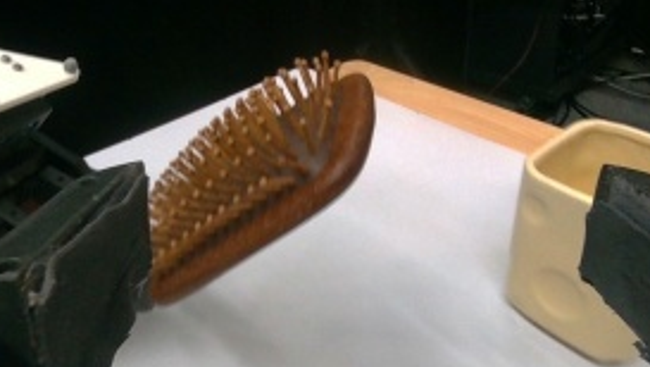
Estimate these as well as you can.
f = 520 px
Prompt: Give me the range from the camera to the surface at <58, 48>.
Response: 1.101 metres

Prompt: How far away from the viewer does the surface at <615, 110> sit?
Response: 1.714 metres

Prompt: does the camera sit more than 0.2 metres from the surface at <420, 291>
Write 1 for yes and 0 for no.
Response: 1

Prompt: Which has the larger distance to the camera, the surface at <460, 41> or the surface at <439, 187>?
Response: the surface at <460, 41>

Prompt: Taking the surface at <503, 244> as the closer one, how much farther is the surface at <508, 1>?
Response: 1.091 metres

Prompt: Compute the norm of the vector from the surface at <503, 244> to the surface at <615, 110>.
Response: 1.585 metres

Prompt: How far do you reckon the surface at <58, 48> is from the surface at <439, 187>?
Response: 0.985 metres

